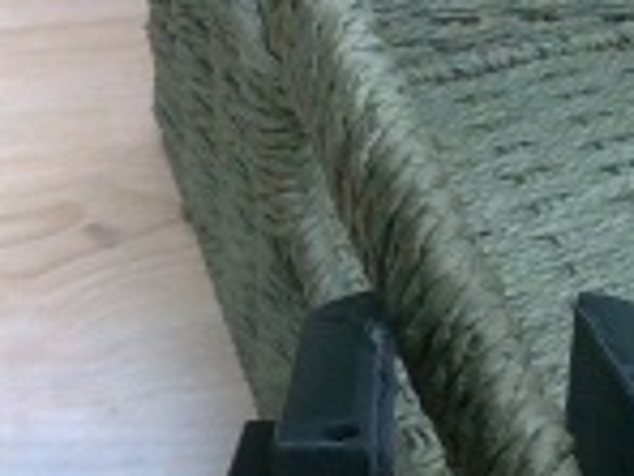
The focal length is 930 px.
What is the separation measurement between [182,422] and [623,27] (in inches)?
6.57

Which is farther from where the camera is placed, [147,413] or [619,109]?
[619,109]

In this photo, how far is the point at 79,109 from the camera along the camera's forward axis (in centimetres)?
24.4

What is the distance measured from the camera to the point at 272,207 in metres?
0.15

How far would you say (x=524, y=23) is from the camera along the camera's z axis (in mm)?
255

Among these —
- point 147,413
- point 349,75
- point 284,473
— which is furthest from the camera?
point 147,413

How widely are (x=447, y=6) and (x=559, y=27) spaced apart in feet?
0.12

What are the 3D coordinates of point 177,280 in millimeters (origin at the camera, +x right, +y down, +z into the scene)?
(-31, 10, 215)

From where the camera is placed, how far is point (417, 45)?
0.25m

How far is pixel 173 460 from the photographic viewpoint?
0.19 m

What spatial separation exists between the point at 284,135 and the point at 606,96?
0.14m

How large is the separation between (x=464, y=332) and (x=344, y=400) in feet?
0.04

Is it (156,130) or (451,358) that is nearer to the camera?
(451,358)

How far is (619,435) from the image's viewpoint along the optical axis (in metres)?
0.08

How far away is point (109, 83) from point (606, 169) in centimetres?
13.0

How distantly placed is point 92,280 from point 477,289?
0.14m

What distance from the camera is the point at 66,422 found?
19.3cm

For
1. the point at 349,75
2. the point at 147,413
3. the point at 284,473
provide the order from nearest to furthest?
the point at 284,473 < the point at 349,75 < the point at 147,413

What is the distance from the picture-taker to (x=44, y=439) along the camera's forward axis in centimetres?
19.1

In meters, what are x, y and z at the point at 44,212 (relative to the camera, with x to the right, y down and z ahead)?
(-0.062, -0.005, 0.224)

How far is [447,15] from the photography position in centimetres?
24.6

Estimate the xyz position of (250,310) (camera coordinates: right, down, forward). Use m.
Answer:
(-0.013, 0.015, 0.186)
